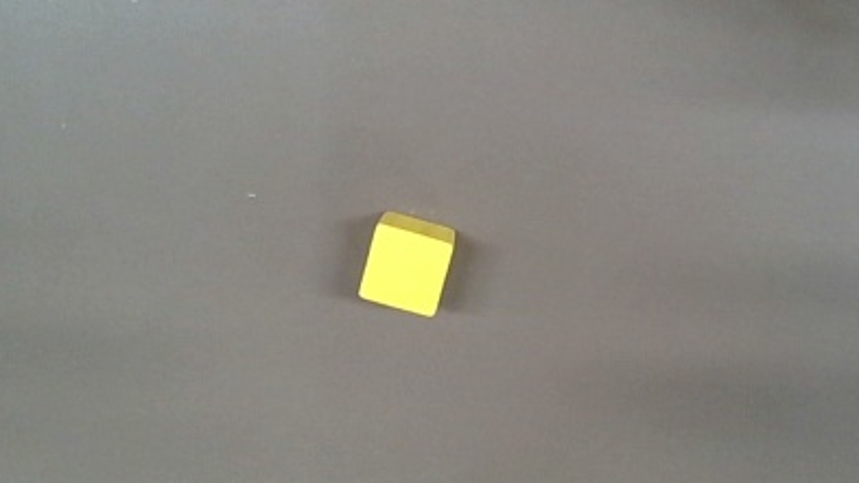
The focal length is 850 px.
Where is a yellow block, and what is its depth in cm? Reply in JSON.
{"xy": [409, 261], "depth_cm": 52.5}
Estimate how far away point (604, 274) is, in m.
0.575
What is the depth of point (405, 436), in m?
0.599
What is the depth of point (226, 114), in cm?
55.5
